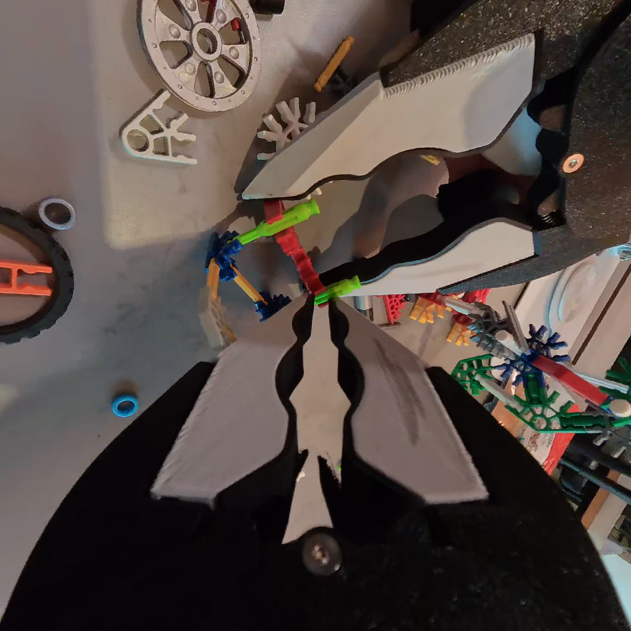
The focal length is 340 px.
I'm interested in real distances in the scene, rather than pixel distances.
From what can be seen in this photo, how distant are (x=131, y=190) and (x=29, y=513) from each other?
0.444ft

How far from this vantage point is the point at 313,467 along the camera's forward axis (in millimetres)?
223

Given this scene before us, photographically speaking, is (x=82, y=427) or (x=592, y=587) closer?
(x=592, y=587)

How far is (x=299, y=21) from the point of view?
0.464ft

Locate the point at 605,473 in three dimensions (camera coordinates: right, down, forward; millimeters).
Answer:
(1085, 595, 1207)

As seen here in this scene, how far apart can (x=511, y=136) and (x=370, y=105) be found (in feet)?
0.195

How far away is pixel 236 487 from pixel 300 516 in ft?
0.653

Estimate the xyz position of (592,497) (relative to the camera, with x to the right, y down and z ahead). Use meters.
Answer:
(1.159, 0.766, 1.348)

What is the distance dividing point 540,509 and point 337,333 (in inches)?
3.19

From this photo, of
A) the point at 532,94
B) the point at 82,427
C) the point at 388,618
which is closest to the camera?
the point at 388,618

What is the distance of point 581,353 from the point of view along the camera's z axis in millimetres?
438

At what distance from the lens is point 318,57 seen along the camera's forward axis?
0.490 ft

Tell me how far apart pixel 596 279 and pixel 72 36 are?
0.466 metres

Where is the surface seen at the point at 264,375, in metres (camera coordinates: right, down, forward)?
(-0.014, 0.017, 0.091)

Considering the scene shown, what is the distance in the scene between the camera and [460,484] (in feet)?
0.207

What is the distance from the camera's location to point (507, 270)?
0.144 metres

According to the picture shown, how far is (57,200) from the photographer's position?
0.110 metres

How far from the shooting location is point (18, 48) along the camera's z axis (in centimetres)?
10.4

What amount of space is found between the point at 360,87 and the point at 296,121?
0.043 meters

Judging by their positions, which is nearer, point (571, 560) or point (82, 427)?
point (571, 560)

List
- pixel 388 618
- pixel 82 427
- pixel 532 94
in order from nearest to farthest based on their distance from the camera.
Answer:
pixel 388 618 → pixel 532 94 → pixel 82 427

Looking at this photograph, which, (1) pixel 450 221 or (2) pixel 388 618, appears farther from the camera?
(1) pixel 450 221

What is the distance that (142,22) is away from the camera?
111mm
